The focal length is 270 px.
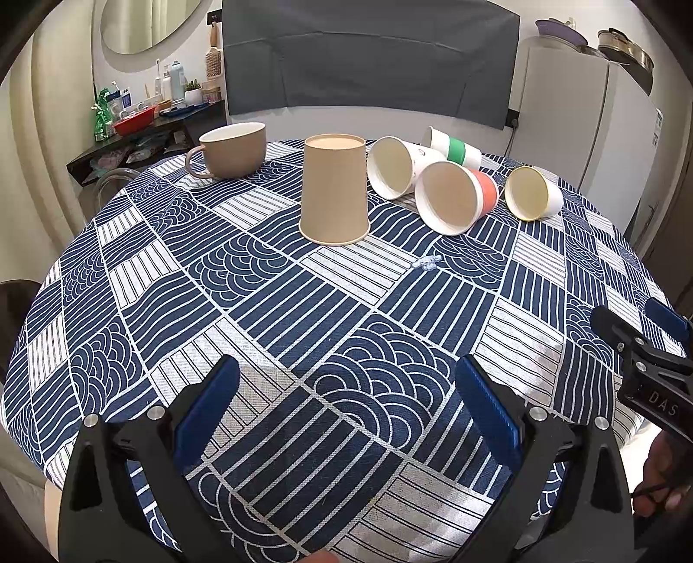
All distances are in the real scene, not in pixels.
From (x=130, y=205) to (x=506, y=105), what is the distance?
4.365ft

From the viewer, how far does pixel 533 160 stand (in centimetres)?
83.3

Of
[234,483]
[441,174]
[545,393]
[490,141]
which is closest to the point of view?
[234,483]

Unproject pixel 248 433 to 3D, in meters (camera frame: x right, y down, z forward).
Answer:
(-0.053, 0.083, 0.122)

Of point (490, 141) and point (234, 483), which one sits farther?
point (490, 141)

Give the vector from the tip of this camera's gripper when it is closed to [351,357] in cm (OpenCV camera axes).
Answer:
(0.4, 1.2, 3.0)

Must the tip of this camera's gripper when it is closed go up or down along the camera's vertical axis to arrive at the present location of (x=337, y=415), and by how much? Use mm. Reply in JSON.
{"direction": "down", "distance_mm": 39}

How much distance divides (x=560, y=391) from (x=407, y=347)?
12.8 cm

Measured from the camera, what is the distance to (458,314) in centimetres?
18.7

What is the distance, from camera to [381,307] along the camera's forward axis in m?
0.19

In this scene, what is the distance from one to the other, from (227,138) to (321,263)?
22.4 centimetres

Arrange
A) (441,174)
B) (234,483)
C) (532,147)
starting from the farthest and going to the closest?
(532,147) > (441,174) > (234,483)

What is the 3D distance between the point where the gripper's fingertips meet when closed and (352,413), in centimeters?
3.8

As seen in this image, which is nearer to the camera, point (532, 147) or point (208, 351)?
point (208, 351)

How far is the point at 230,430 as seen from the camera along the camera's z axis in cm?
12.2

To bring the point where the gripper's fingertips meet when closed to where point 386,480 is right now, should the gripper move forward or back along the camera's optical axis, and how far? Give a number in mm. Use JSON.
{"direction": "back", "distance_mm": 23}

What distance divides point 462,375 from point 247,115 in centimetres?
110.9

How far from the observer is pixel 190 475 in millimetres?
97

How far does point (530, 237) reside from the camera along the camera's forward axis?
0.28 meters

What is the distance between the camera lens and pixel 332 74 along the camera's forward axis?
2.480 ft

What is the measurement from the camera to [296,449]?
11.8 centimetres

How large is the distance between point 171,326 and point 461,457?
0.21 m

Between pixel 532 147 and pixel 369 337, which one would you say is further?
pixel 532 147

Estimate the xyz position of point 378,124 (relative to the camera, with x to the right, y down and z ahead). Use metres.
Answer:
(0.129, -0.619, 0.916)

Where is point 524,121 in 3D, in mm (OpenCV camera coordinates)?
(791, -713, 822)

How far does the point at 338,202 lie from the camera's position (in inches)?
8.47

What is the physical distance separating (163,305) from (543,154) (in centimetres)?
123.3
